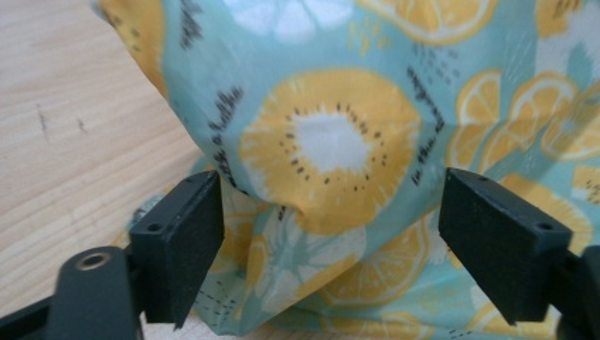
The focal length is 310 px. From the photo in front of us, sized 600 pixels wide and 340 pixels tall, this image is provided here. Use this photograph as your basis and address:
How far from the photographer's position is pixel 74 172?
0.18 meters

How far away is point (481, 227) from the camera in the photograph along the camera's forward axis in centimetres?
7.8

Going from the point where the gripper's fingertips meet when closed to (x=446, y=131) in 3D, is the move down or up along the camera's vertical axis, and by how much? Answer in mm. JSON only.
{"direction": "up", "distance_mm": 20}

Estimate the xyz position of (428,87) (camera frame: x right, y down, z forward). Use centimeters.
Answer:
(4.2, -2.6, 9.8)

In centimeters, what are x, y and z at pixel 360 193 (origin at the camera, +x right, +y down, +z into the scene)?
(1.9, 0.7, 9.5)

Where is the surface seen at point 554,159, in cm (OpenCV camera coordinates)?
(14.1, -0.6, 16.8)

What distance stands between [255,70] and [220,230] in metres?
0.05

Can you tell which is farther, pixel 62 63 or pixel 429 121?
pixel 62 63

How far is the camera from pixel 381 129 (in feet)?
0.30

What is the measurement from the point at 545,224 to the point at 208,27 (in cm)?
8.4

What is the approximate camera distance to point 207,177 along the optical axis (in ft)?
0.29

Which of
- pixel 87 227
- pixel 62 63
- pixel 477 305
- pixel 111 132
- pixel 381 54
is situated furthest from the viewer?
pixel 62 63

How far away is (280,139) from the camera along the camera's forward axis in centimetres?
7.3

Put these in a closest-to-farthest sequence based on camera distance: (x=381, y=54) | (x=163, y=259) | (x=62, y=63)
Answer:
(x=163, y=259) → (x=381, y=54) → (x=62, y=63)

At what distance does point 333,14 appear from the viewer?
0.07 metres

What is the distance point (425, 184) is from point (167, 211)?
0.239ft

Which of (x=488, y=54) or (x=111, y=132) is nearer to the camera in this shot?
(x=488, y=54)

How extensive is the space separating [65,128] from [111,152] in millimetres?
43

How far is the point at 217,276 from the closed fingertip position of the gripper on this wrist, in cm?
5.6

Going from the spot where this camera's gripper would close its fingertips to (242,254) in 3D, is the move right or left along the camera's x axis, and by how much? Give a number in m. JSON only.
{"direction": "left", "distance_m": 0.033}

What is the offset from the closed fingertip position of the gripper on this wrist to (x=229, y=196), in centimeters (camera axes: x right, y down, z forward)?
(-3.6, 0.3, 0.2)

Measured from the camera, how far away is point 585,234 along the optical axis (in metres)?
0.14

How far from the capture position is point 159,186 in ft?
0.58

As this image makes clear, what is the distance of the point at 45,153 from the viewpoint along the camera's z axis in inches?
7.49

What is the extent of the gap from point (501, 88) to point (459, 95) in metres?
0.02

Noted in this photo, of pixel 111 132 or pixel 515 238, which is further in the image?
pixel 111 132
